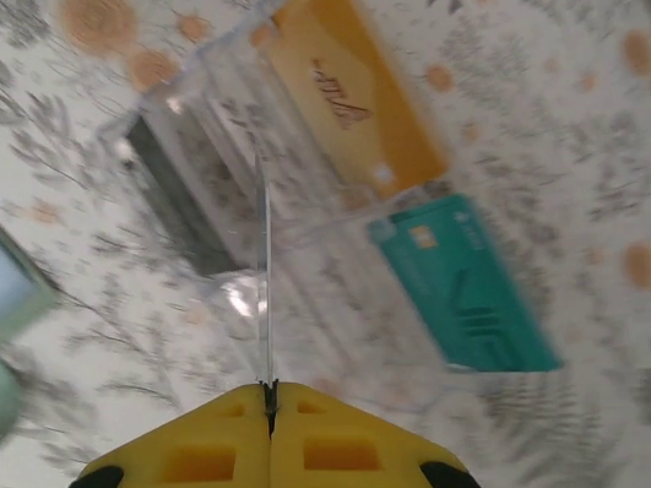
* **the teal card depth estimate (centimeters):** 21.0
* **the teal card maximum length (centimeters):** 8.7
